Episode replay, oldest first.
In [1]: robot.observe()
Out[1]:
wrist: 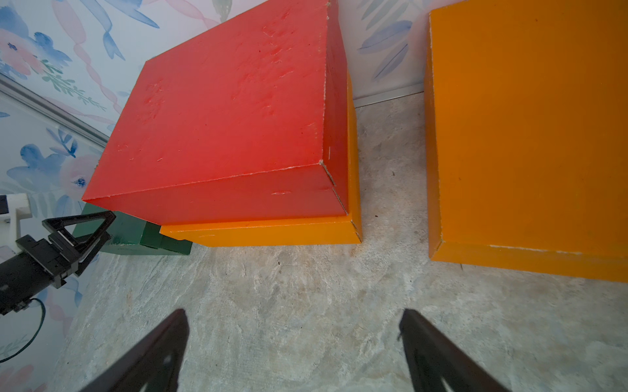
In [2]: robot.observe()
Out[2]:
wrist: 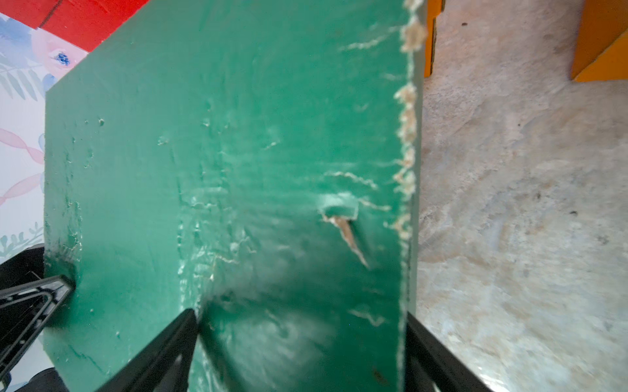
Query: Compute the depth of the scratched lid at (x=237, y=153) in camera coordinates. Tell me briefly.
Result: Estimated at 3.1 inches.
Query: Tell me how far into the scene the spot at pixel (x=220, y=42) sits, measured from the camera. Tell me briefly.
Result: Approximately 3.2 inches.
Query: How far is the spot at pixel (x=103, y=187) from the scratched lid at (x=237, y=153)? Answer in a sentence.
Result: It's about 5.3 inches.
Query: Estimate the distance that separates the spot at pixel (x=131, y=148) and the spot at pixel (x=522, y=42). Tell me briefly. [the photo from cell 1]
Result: Straight line: 19.8 inches.
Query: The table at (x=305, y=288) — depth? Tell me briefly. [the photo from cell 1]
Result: About 14.7 inches from the camera.
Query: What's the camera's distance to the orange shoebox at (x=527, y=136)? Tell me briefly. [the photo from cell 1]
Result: Maybe 8.8 inches.
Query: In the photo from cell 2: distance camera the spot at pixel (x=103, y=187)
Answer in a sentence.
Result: Its depth is about 6.0 inches.
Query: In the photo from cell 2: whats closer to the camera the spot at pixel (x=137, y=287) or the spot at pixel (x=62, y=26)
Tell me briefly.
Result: the spot at pixel (x=137, y=287)
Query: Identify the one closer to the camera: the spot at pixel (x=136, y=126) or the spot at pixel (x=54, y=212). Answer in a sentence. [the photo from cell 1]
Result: The spot at pixel (x=136, y=126) is closest.
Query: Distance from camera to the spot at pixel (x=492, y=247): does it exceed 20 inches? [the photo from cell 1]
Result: Nope
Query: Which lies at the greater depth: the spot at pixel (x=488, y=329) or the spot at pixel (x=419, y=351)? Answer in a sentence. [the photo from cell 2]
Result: The spot at pixel (x=488, y=329) is deeper.
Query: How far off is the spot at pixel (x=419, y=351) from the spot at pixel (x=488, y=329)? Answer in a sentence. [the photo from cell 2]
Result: The distance is about 6.5 inches.
